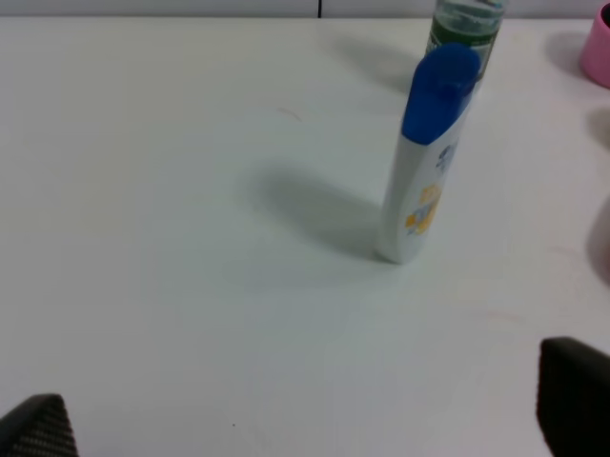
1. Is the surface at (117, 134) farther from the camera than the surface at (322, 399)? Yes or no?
Yes.
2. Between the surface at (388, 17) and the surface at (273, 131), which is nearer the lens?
The surface at (273, 131).
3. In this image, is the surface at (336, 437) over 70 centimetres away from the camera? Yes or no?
No.
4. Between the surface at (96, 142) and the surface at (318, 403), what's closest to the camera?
The surface at (318, 403).
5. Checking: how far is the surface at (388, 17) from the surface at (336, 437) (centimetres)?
About 49.5 centimetres.
